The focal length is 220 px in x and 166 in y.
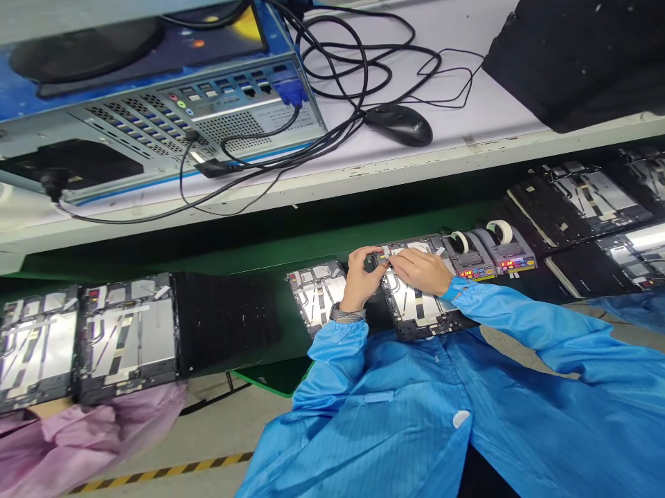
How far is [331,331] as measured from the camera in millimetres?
374

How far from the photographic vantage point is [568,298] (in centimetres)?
47.8

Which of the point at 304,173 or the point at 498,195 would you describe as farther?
the point at 498,195

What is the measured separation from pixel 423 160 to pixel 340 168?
13.0 cm

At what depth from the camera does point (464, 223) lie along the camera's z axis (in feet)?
2.124

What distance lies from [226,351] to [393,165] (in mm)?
603

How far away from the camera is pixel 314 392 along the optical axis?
13.71 inches

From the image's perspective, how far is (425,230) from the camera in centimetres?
69.5

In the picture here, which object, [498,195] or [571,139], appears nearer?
[571,139]

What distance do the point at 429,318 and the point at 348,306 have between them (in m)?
0.154

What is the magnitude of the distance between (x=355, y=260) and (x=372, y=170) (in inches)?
8.29

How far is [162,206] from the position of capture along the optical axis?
1.328ft

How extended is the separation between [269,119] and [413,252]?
1.114 ft

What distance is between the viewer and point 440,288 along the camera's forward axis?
1.112 ft

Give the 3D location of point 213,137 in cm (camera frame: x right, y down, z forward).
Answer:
(-16.3, -21.1, 35.9)

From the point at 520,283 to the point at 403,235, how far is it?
1.406ft

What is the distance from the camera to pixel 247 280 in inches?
27.31

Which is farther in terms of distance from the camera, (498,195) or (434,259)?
(498,195)

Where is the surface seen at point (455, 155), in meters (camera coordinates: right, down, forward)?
(0.187, -0.190, 0.301)

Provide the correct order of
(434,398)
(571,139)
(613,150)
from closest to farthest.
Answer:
1. (434,398)
2. (571,139)
3. (613,150)

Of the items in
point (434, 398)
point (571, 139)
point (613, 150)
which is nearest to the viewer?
point (434, 398)

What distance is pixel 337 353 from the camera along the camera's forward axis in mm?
353

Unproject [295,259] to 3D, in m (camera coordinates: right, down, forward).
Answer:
(-0.123, 0.051, 0.816)
